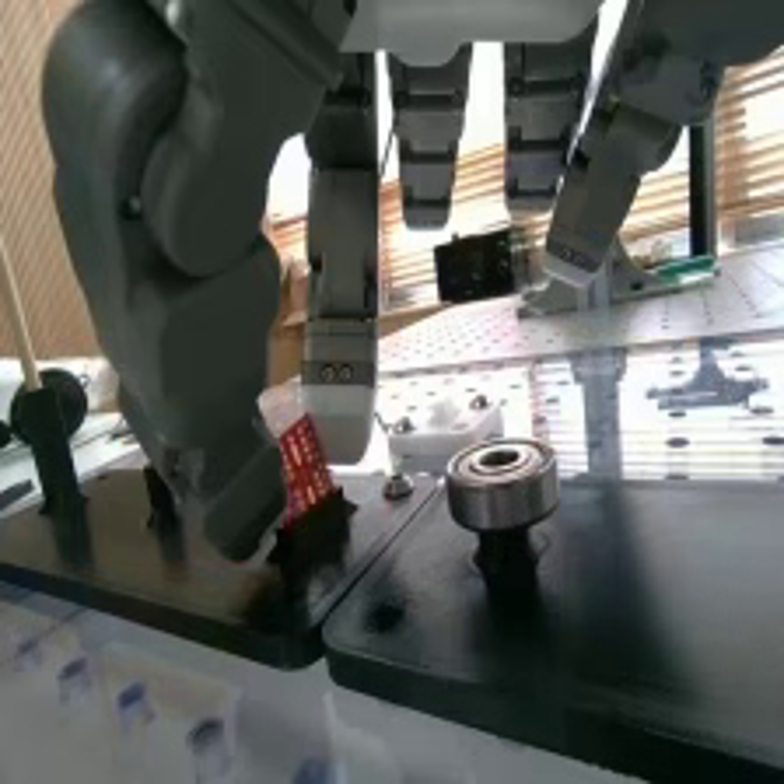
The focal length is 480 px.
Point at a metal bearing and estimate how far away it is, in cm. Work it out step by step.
Pixel: (505, 484)
Edges: (449, 484), (558, 484)
Size in pixels = 558 - 449 = 109 px
True size ≈ 2.2 cm
Distance from the camera = focal length · true size / size in pixels = 480 · 2.2 / 109 = 9.7 cm
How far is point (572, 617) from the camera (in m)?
0.085
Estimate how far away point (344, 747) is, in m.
0.080
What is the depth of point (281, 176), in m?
3.543
